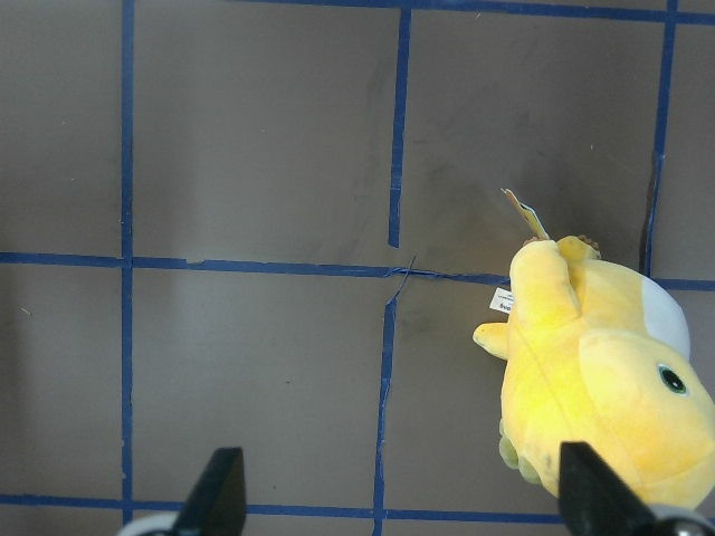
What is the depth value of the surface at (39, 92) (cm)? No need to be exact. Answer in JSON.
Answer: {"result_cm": 46}
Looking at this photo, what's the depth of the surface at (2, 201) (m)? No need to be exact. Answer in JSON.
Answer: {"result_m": 0.47}
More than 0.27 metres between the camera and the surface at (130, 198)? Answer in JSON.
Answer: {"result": true}
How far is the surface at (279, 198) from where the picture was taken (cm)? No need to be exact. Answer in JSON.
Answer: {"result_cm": 47}
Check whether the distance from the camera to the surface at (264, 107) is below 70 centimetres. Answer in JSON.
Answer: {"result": true}
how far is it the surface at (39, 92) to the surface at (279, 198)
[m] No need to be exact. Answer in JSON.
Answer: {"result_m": 0.23}
